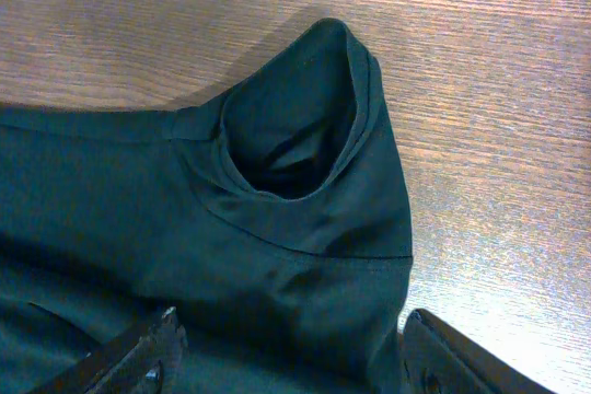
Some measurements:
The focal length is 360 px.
In this image, the depth of the garment at (218, 208) is roughly 25 centimeters.
The side offset from the fingertips to the garment at (218, 208) works out to 5 centimeters to the left.
